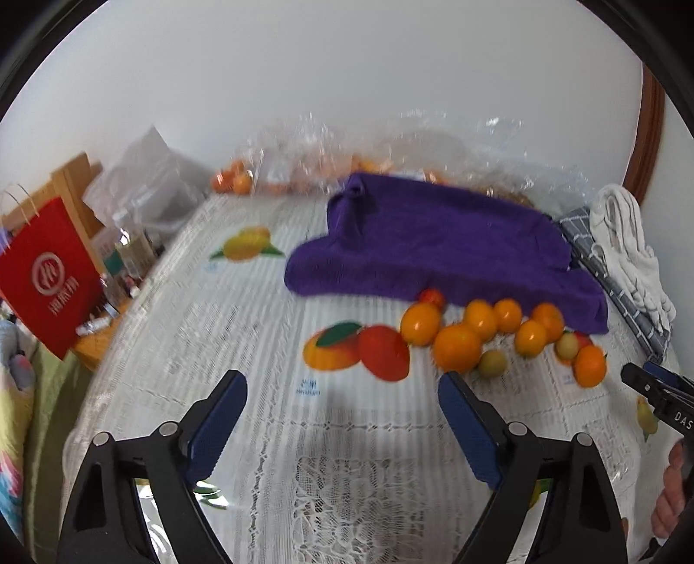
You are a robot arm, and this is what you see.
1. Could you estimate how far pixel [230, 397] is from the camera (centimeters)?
9.0 centimeters.
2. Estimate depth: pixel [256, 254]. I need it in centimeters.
27.7 centimeters.
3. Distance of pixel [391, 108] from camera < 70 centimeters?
Yes.
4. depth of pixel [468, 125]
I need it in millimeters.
336 millimeters.
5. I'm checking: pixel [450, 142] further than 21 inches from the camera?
No.
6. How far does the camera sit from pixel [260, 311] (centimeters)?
22.4 centimeters.
